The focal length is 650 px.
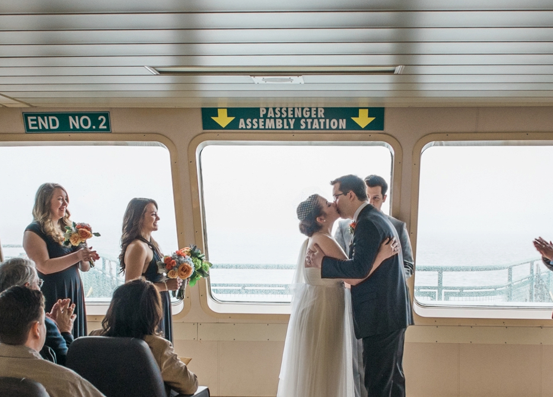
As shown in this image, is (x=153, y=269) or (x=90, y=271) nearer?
(x=153, y=269)

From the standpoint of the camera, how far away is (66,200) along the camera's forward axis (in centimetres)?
489

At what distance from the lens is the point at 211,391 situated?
231 inches

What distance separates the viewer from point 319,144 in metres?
5.82

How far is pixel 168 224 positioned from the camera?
235 inches

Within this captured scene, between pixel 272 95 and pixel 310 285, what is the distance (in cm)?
155

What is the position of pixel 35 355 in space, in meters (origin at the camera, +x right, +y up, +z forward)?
(-0.97, -0.63, 2.55)

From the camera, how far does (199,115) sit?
5.72 metres

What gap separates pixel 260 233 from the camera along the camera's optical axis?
600cm

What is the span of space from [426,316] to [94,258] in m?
2.94

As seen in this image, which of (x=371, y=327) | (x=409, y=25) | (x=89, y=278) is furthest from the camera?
(x=89, y=278)

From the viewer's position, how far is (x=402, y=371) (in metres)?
4.89

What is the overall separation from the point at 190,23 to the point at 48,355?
175cm

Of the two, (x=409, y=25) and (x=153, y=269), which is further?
(x=153, y=269)

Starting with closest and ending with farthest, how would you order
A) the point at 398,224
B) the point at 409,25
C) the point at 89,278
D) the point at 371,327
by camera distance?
the point at 409,25 → the point at 371,327 → the point at 398,224 → the point at 89,278

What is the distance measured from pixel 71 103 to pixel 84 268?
152 cm

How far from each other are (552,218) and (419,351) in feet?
5.52

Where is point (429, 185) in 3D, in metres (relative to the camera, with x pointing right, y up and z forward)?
(1.33, 0.10, 5.71)

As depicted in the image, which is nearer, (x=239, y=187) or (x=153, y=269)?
(x=153, y=269)

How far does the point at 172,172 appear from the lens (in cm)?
582

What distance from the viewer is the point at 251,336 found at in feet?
19.1

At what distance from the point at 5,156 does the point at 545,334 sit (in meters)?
5.10

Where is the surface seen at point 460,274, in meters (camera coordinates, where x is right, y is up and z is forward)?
(1.67, -0.71, 5.88)
